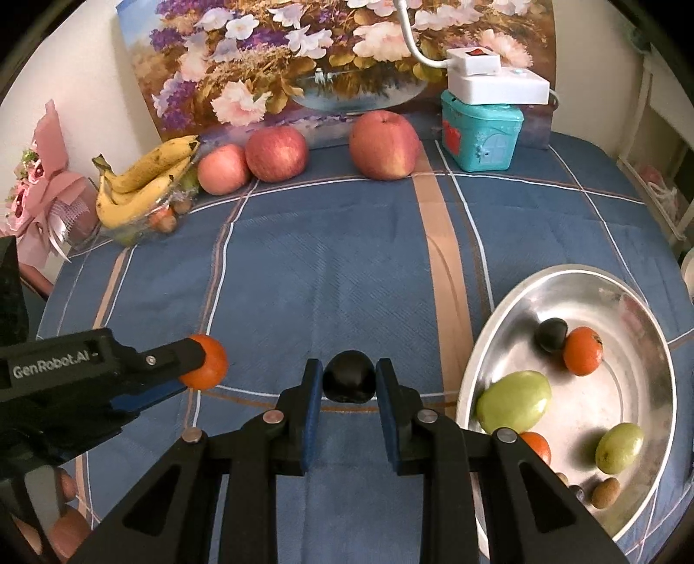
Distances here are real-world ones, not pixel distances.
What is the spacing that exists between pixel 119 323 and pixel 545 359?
437mm

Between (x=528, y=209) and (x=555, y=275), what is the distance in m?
0.103

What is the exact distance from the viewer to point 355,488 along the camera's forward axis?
139 mm

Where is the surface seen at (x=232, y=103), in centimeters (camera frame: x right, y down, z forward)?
(-15.1, -26.0, 26.1)

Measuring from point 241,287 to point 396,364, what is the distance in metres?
0.149

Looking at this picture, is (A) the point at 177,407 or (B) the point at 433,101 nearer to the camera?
(A) the point at 177,407

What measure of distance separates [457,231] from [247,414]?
0.223 m

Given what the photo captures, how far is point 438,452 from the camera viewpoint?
0.060m

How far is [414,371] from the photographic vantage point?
170mm

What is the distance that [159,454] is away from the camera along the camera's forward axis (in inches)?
6.41

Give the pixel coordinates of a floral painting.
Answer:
[304,57]

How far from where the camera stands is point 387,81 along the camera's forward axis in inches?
9.48

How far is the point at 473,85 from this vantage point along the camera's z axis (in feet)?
0.552

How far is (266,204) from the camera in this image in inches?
10.83

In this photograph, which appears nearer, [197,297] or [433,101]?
[197,297]

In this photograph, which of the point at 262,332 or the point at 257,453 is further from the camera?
the point at 262,332

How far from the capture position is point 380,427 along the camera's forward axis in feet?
0.514

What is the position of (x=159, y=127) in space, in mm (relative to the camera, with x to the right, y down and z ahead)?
(-287, -263, 270)
